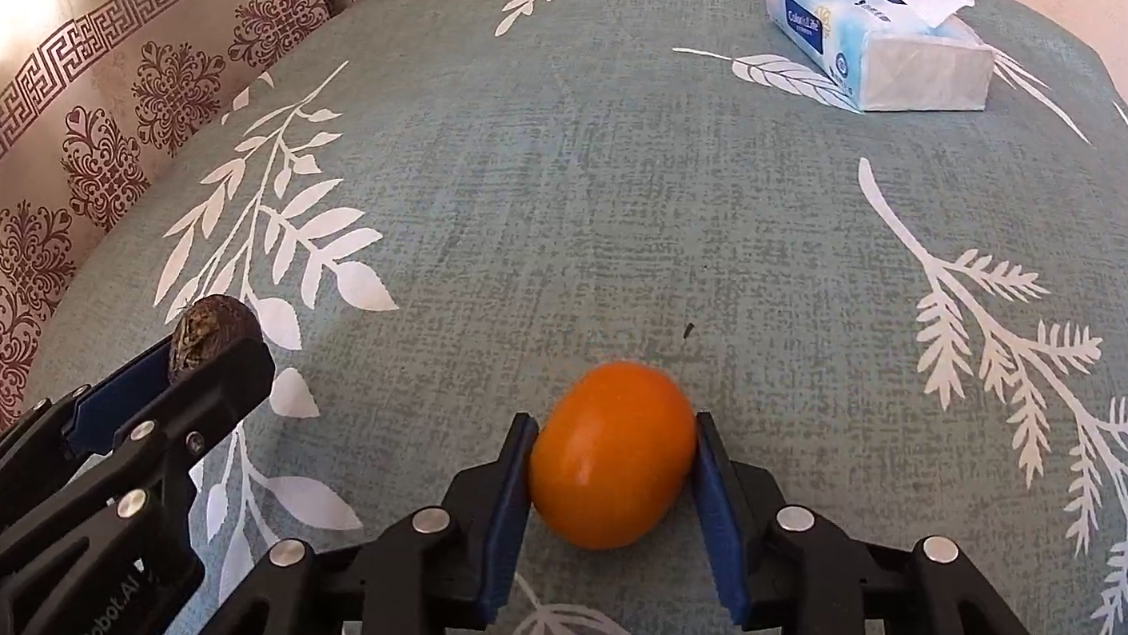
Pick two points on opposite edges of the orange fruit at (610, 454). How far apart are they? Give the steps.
Actual size: about 3.2 cm
Edges: (548, 419), (677, 492)
Size in the image = sqrt((677 - 548)^2 + (492 - 419)^2) = 148 px
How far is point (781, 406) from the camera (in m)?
0.129
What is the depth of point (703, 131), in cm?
20.0
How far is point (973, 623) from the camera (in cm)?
4.8
